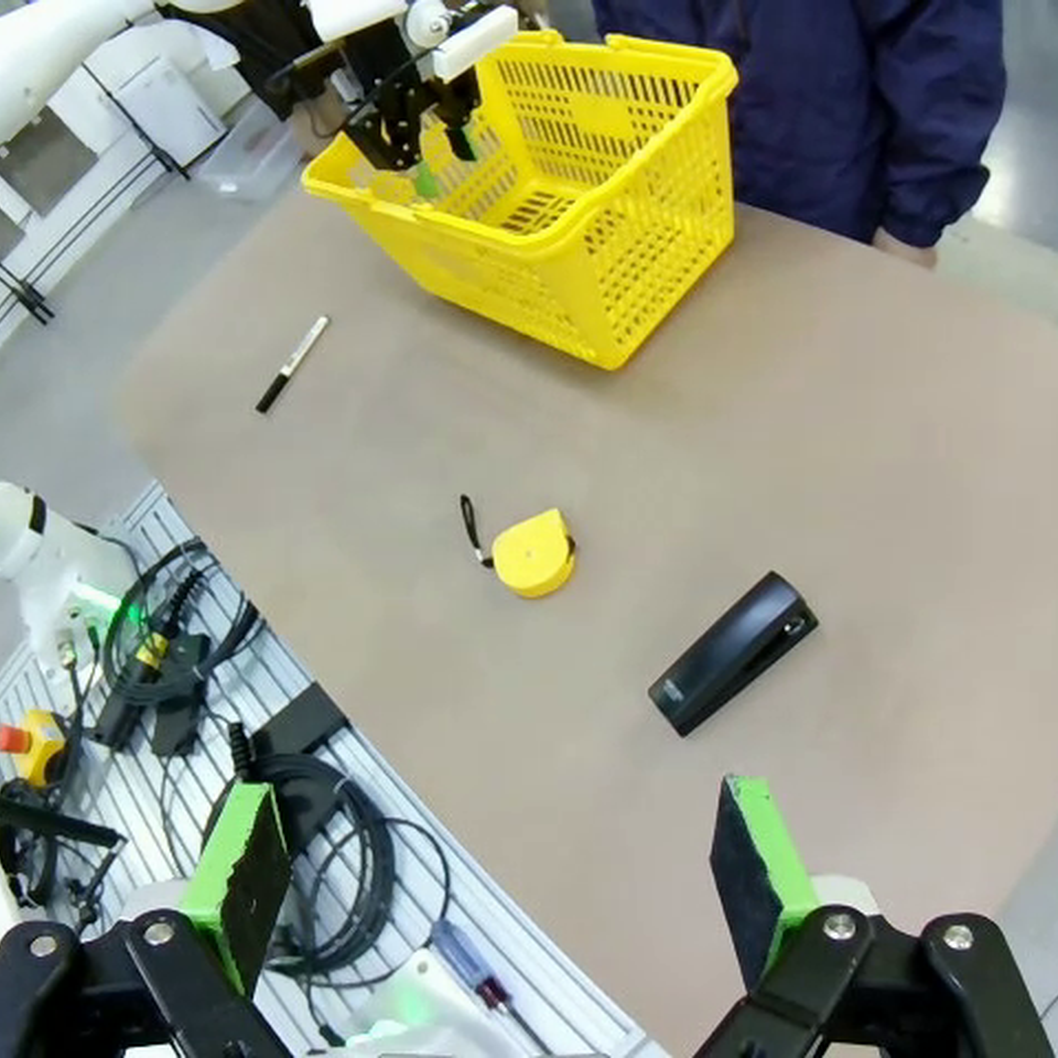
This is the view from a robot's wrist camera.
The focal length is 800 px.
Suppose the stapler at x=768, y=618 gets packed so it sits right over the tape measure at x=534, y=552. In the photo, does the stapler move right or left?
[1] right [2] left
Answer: 2
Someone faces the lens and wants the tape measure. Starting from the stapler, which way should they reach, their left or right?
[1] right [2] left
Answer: 1
